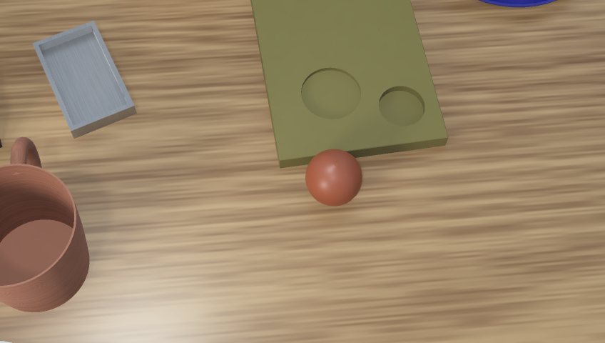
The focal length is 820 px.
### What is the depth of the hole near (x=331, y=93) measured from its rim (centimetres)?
0.4

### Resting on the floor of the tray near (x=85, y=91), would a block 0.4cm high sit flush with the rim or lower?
yes

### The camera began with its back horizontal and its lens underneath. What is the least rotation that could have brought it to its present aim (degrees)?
26

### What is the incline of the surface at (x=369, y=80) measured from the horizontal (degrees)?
0

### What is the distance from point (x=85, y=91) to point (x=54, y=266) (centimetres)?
17.6

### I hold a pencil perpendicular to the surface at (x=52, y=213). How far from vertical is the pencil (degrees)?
83

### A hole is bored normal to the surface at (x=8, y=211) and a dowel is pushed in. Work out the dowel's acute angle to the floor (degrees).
6

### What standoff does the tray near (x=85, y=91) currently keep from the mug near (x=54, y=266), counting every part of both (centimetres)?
3.7

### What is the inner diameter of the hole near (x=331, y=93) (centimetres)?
4.5

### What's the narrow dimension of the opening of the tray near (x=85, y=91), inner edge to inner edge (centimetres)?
4.2

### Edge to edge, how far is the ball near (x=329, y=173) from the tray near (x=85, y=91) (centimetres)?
13.7

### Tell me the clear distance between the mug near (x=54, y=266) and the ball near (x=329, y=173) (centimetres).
15.1

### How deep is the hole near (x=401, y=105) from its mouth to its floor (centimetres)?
0.7

